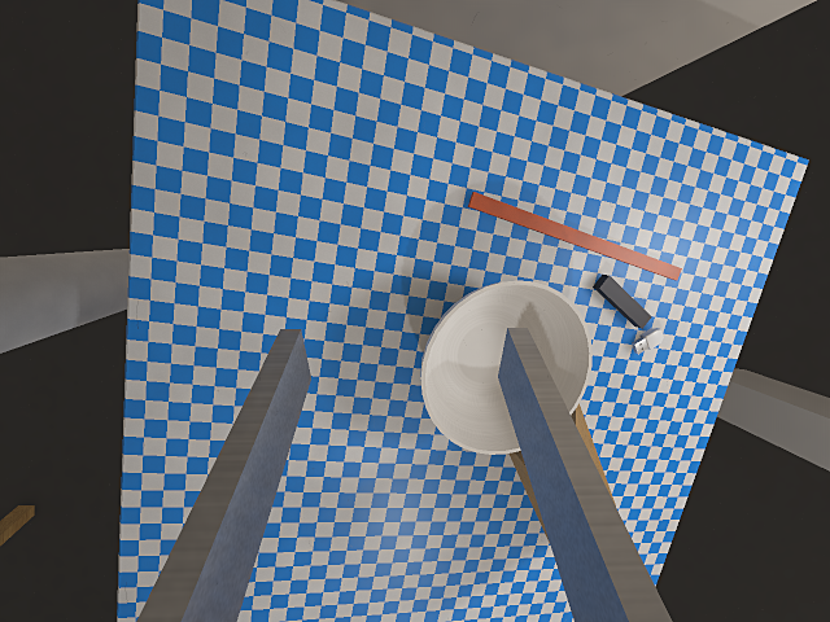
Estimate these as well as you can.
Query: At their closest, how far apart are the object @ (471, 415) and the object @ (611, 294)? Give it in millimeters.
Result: 54 mm
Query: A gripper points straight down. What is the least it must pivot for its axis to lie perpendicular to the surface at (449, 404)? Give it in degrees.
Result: 50 deg
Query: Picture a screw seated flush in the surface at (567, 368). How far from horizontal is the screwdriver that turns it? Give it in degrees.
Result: 26 deg
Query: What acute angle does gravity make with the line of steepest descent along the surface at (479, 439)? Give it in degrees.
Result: 17 deg
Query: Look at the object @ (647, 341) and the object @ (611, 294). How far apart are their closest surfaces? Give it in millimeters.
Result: 10 mm
